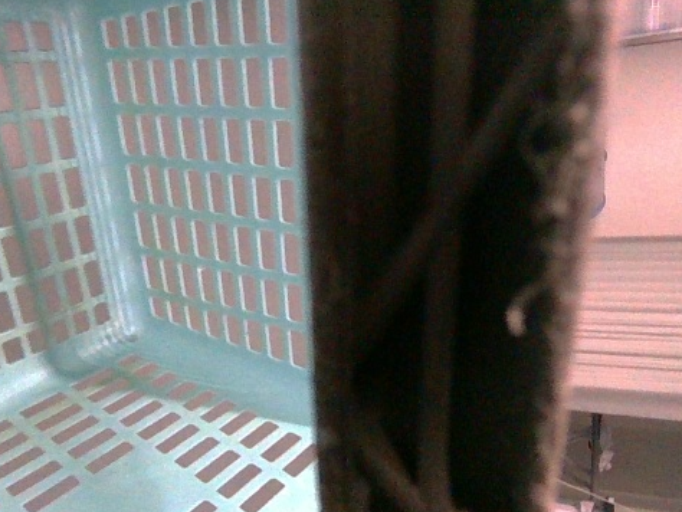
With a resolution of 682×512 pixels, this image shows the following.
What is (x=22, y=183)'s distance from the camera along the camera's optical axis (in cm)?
29.8

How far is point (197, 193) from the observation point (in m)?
0.310

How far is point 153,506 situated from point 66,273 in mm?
144

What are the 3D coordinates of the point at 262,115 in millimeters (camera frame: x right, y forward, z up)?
(-37, 276, 66)

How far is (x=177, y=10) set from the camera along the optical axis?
0.279 m

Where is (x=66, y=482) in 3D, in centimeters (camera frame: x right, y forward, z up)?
(-12.8, 26.1, -10.6)

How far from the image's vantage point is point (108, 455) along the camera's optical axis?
276 millimetres

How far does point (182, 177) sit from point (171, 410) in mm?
125

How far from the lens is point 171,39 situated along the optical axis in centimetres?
28.7

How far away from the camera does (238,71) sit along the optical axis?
0.903 ft

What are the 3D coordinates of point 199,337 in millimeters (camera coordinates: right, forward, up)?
(-84, 338, -48)

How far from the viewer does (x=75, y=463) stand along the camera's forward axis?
0.272 metres

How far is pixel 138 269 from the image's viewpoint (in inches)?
13.55

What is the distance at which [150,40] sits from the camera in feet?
0.960

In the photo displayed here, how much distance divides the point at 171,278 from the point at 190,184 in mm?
61

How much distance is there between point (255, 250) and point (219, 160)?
0.049m

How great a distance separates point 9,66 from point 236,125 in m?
0.115

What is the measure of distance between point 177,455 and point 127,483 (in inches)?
1.03
